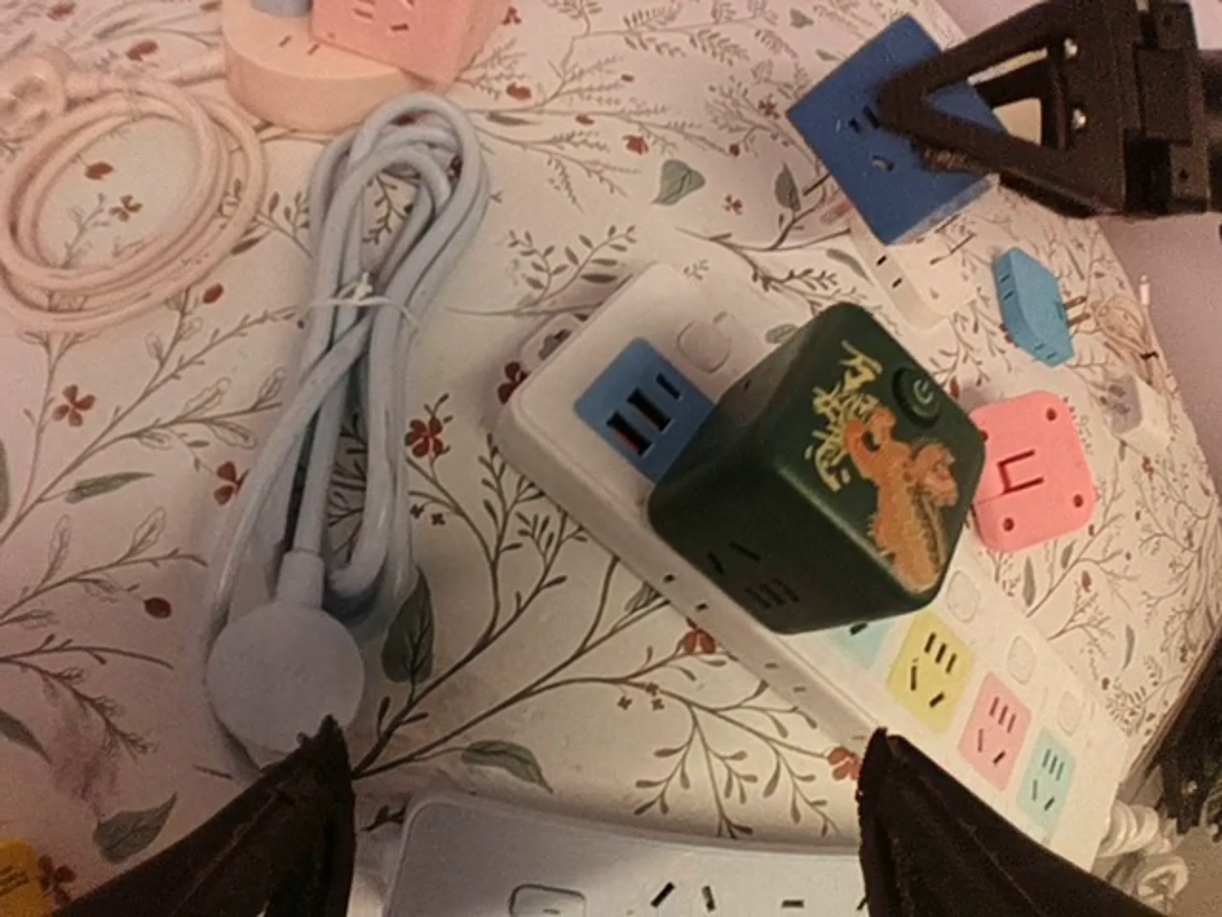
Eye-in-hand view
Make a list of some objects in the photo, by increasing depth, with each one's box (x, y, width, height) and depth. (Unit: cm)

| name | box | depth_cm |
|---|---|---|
| dark green cube adapter | [647, 304, 336, 330] | 12.0 |
| white power strip | [386, 795, 479, 122] | 12.9 |
| light blue cable | [206, 94, 283, 546] | 17.4 |
| pink plug adapter | [221, 0, 201, 134] | 18.1 |
| yellow object | [888, 609, 86, 125] | 18.5 |
| blue plug | [789, 17, 215, 228] | 18.6 |
| white power strip | [495, 267, 632, 600] | 18.9 |
| pink cube | [972, 392, 124, 160] | 23.7 |
| blue plug | [993, 248, 82, 119] | 30.4 |

